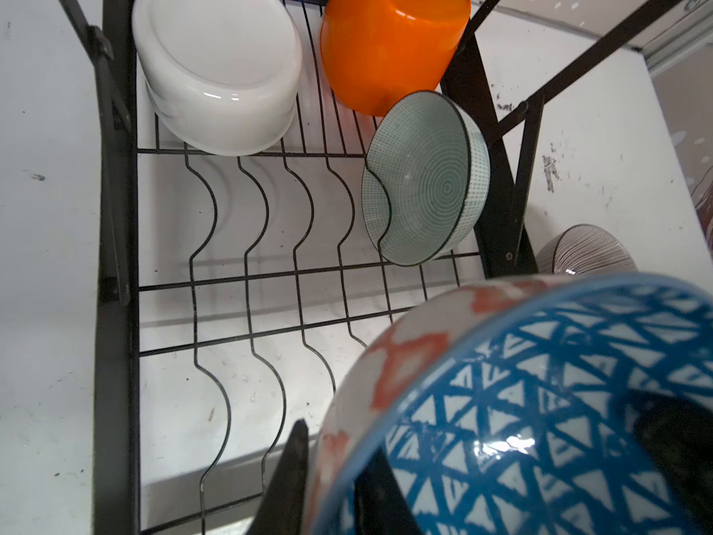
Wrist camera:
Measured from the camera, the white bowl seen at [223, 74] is 0.171 m away.
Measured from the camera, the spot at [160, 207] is 0.209 m away.
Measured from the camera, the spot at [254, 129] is 0.198 m away.
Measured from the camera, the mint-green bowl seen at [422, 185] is 0.232 m away.
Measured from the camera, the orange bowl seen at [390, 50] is 0.221 m away.
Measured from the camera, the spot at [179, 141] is 0.219 m away.
